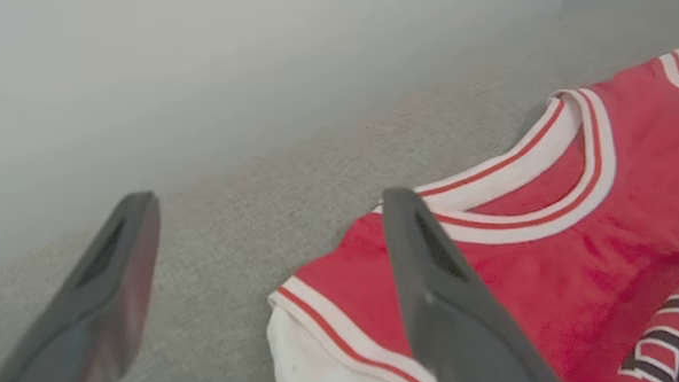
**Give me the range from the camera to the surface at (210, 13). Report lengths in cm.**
About 41.3 cm from the camera.

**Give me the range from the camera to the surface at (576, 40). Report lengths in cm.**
About 44.3 cm from the camera.

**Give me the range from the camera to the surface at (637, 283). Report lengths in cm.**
About 28.1 cm from the camera.

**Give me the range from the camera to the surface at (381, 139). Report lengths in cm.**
About 34.6 cm from the camera.

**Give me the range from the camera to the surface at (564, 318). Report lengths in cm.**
About 26.5 cm from the camera.

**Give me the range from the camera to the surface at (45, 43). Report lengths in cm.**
About 35.1 cm from the camera.

